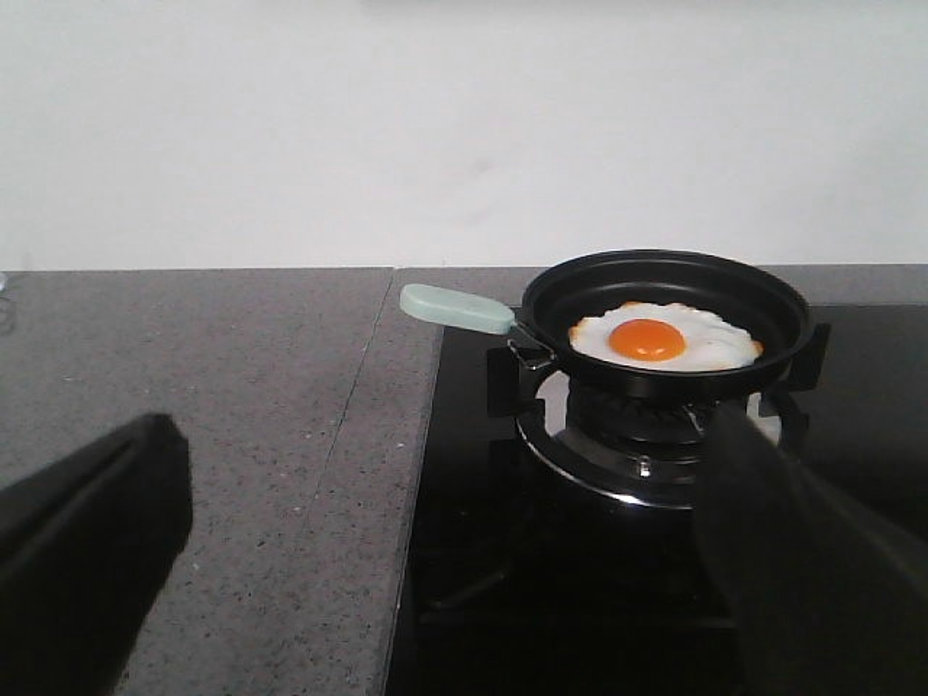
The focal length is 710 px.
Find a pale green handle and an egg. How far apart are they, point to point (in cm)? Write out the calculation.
Pale green handle: at (429, 303), depth ≈ 37.7 cm
Egg: at (674, 337), depth ≈ 41.5 cm
Difference across the image ≈ 14.2 cm
Depth difference = 41.5 - 37.7 = 3.8 cm
Total distance = sqrt(difference across the image^2 + depth difference^2) = sqrt(14.2^2 + 3.8^2) = 14.7 cm
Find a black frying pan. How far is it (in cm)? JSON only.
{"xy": [585, 286], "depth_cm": 49.3}
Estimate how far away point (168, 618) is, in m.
0.344
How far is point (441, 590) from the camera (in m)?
0.348
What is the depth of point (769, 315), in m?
0.454
